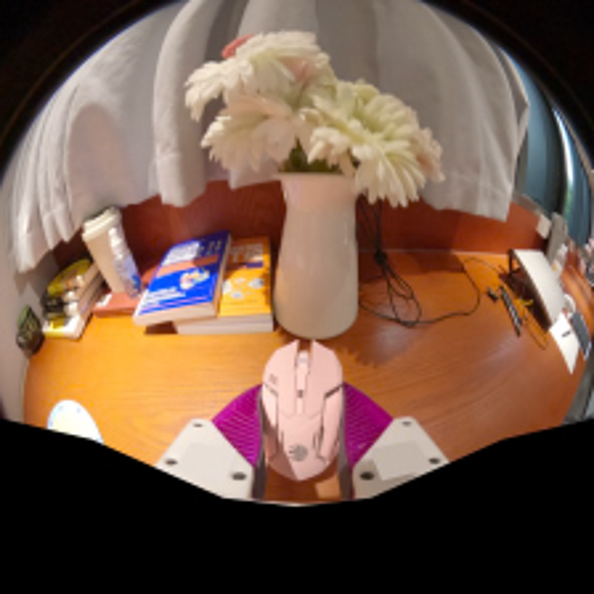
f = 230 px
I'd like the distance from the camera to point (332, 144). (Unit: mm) That's 119 millimetres.
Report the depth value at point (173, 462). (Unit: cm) Around 6.4 centimetres.
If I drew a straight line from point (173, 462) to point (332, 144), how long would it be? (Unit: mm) Somewhere around 183 millimetres.
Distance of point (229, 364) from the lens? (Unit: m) It's about 0.291 metres away.
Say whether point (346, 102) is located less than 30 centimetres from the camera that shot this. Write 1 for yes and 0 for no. 1
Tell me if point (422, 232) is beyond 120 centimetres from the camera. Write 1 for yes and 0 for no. 0
